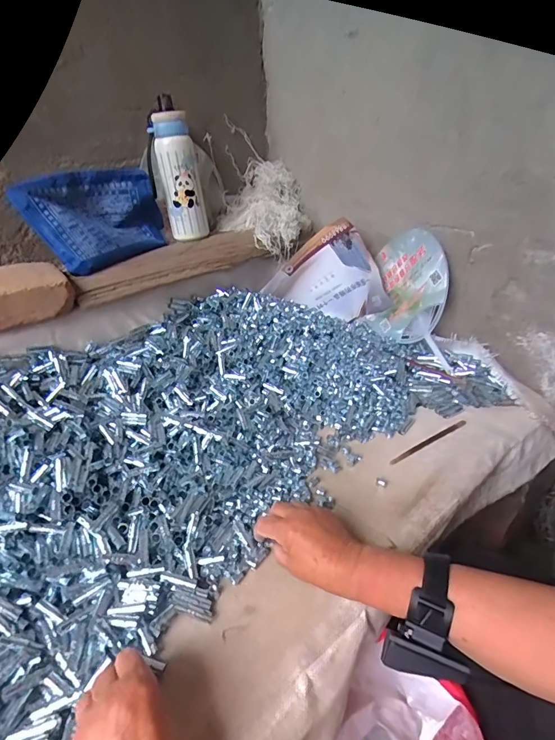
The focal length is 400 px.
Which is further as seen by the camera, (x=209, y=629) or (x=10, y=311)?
(x=10, y=311)

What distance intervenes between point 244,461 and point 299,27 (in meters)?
0.75

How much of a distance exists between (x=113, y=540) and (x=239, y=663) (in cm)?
19.2

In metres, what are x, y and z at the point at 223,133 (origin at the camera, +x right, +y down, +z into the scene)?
(-0.113, -0.498, 0.851)

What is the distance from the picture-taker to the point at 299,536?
0.41 metres

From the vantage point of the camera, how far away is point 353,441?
0.63 m

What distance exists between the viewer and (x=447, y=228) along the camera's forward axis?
0.70 m

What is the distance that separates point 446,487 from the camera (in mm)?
529

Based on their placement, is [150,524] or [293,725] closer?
[293,725]

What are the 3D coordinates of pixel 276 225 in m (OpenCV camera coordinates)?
(-0.003, -0.310, 0.865)

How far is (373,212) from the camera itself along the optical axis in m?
0.78

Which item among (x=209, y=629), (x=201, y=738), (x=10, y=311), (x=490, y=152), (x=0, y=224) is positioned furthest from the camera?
(x=0, y=224)

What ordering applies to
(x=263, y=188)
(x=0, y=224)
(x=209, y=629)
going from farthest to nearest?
(x=263, y=188), (x=0, y=224), (x=209, y=629)

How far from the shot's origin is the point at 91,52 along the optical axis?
658mm

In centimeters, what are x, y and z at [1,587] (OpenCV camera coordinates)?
(-28.6, 22.5, 41.8)

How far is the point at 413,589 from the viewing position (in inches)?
14.20

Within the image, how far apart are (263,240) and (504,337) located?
49.7 cm

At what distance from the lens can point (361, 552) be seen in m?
0.40

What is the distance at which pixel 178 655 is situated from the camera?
384mm

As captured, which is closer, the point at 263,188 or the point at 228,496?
the point at 228,496

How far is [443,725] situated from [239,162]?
3.356ft

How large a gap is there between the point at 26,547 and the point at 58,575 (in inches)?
2.15

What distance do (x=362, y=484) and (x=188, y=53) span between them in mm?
820
